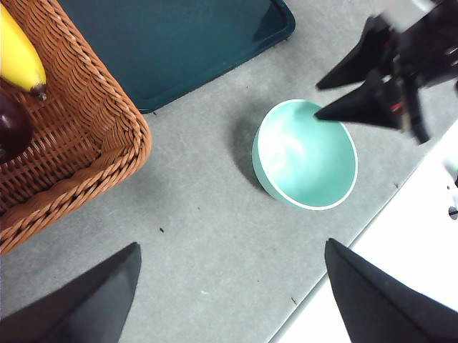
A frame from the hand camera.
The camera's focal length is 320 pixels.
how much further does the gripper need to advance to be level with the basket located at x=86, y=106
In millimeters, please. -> roughly 185 millimeters
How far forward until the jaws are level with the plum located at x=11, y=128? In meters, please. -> roughly 0.129 meters
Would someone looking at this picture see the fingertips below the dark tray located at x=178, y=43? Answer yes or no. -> yes
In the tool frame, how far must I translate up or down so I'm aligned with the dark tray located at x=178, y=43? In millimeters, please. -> up: 78 millimeters
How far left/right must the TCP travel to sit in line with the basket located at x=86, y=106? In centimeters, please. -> left: 13.1 centimeters
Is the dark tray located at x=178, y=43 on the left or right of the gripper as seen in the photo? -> left
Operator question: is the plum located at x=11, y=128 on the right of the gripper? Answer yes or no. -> no
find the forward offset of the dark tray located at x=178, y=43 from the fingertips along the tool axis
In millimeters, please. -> roughly 293 millimeters
